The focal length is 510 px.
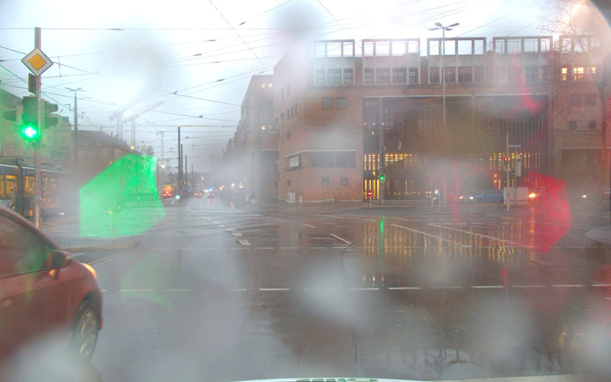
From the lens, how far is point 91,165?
10.7 meters

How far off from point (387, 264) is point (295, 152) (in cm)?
6110

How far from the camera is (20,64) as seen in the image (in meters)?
10.1

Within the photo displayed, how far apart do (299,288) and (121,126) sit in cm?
564

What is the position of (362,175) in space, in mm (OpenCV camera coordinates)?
(6801, -1571, 66515)

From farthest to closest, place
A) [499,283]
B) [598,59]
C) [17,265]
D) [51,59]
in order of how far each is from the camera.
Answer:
1. [598,59]
2. [51,59]
3. [499,283]
4. [17,265]

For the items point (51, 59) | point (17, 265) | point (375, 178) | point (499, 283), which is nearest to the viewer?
point (17, 265)

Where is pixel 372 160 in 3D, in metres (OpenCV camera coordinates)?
(7.98, -3.41, 66.56)

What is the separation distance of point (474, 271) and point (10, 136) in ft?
122

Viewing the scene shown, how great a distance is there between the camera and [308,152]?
68.4 metres

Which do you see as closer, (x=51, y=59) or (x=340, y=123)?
(x=51, y=59)

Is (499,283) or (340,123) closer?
(499,283)

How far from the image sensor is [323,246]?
46.5 feet

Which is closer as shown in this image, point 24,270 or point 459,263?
point 24,270

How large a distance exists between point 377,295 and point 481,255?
118 feet

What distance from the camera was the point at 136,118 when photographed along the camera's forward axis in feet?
36.4

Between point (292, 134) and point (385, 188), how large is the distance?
1604 cm

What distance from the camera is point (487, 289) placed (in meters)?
7.91

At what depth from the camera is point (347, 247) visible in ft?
46.2

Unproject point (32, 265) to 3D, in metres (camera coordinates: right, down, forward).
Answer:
(-1.98, 0.53, 3.67)

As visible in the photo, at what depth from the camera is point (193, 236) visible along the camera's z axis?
2243 inches

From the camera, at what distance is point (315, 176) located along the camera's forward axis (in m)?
66.8

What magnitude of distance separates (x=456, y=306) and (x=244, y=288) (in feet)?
119
